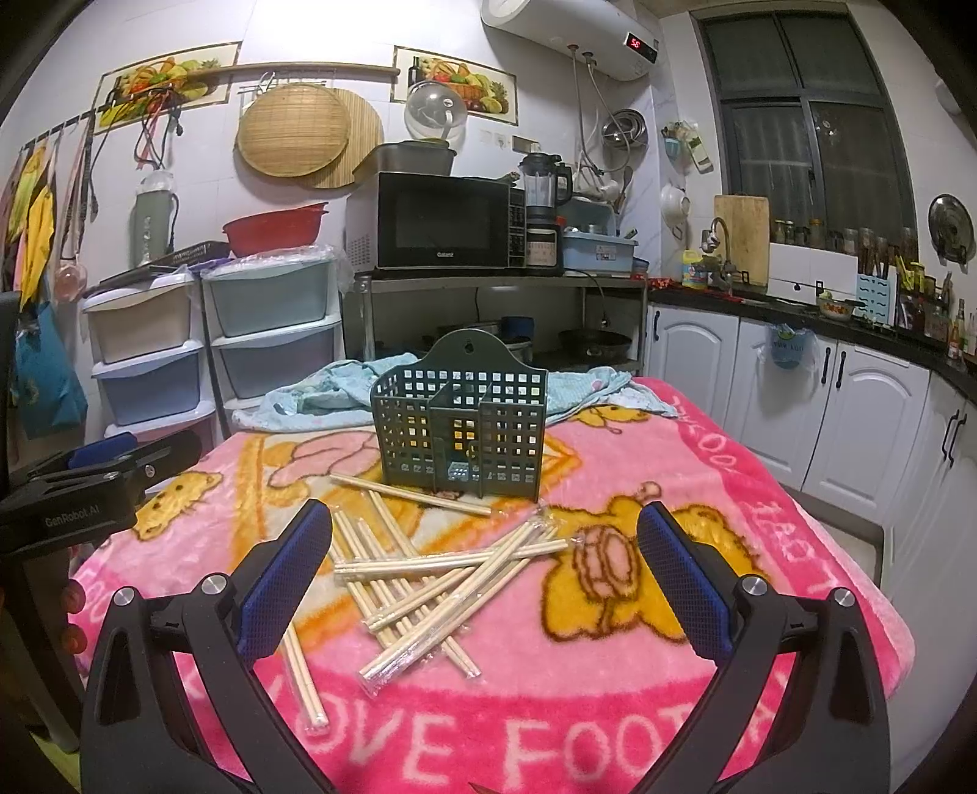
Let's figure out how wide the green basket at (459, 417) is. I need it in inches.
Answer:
6.9 in or so.
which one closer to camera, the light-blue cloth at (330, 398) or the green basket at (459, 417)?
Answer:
The nearer one is the green basket.
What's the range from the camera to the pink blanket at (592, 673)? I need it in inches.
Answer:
The camera is 7.3 in from the pink blanket at (592, 673).
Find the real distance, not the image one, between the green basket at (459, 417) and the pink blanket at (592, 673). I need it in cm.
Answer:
The distance is about 25.5 cm.
